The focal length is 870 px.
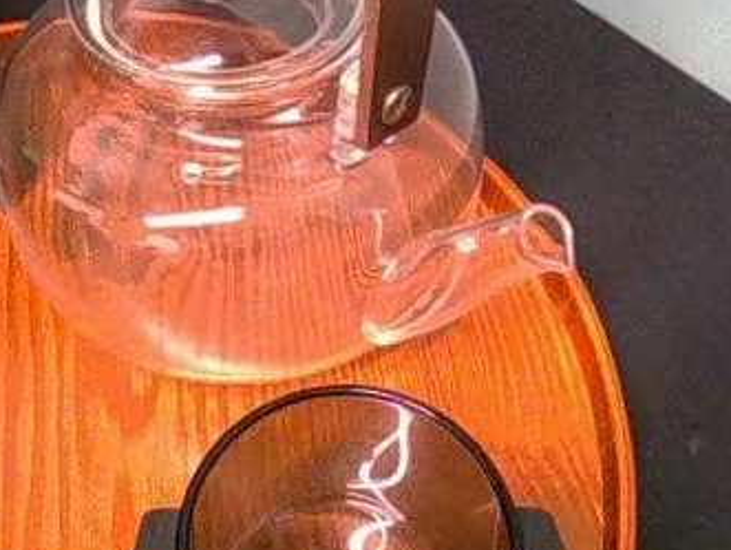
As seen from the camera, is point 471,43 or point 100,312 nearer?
point 100,312

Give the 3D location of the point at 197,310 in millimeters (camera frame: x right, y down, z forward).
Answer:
(-43, 9, 221)

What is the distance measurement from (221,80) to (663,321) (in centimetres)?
16.4

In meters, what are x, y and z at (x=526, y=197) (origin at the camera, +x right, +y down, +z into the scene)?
(0.053, -0.026, 0.291)

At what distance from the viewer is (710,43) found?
36.1 centimetres

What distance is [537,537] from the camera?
173 mm

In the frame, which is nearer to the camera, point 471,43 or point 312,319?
point 312,319

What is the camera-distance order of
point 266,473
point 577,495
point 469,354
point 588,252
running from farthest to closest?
point 588,252 → point 469,354 → point 577,495 → point 266,473

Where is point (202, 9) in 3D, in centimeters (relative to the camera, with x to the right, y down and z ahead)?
(-4.0, -6.5, 21.2)

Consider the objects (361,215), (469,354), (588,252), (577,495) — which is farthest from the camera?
(588,252)

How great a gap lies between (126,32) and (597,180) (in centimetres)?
18.4

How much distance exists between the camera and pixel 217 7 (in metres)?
0.211

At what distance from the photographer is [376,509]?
0.201 meters

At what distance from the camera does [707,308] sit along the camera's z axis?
288 millimetres

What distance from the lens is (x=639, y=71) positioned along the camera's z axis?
1.208 feet

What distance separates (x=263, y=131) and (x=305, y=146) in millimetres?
11

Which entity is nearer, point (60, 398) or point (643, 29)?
point (60, 398)

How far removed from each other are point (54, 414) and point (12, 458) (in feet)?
0.056

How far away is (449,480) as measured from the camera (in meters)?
0.187

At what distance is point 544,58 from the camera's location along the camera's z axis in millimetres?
372

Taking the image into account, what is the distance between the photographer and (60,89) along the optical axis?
221 millimetres

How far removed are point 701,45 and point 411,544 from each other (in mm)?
261

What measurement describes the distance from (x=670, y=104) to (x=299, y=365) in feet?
0.672
